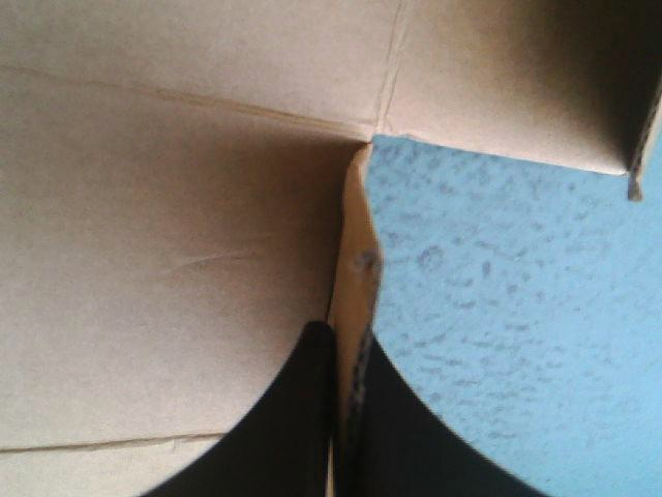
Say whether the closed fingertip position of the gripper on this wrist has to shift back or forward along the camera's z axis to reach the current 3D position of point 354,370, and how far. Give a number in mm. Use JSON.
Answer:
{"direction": "back", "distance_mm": 28}

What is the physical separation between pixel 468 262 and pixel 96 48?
0.419 feet

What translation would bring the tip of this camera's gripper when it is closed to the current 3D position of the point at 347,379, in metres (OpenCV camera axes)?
(0.002, -0.003, -0.027)

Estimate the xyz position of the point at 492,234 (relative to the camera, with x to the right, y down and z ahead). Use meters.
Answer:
(0.056, 0.003, 0.175)

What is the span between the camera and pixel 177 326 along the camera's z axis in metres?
0.145

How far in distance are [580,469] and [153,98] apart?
0.253m

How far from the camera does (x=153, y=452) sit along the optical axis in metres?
0.156

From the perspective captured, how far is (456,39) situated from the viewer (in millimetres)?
145

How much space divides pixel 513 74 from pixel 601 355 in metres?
0.136

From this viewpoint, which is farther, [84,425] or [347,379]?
[84,425]

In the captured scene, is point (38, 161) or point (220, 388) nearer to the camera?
point (38, 161)

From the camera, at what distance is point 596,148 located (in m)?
0.178

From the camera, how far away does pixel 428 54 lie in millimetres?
144

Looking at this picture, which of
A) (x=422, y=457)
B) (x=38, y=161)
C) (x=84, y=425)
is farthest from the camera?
(x=84, y=425)

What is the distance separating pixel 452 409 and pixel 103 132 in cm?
15.7

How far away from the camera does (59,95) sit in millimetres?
116

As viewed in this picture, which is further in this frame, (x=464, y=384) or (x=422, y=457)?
(x=464, y=384)

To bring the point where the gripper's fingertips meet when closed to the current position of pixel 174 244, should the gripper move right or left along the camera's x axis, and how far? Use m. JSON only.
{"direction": "left", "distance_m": 0.043}

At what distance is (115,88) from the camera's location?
4.69 inches

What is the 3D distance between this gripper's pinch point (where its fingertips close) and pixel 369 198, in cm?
5.1

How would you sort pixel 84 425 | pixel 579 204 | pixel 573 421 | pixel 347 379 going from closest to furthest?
pixel 347 379 < pixel 84 425 < pixel 579 204 < pixel 573 421

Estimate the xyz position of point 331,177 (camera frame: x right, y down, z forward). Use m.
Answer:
(0.000, -0.013, 0.146)

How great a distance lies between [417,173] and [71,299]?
0.102 metres

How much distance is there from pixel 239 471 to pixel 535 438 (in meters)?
0.200

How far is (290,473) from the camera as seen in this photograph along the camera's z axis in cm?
6.3

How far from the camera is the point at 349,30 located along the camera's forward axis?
0.134 meters

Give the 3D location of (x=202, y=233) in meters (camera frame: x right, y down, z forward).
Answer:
(-0.035, 0.002, 0.139)
